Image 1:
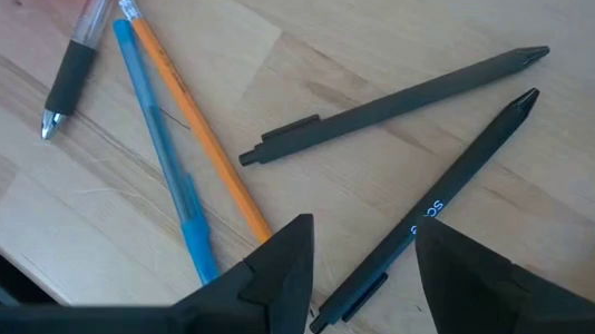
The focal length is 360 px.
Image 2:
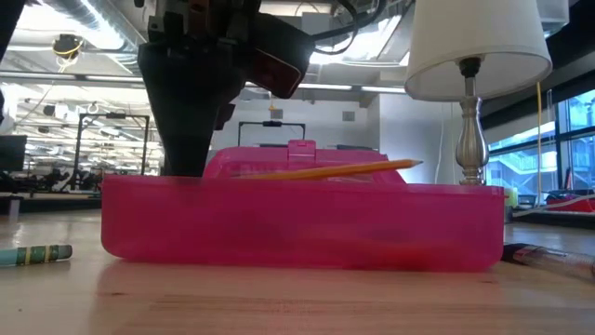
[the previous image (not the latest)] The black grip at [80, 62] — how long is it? It's 3.8 centimetres long.
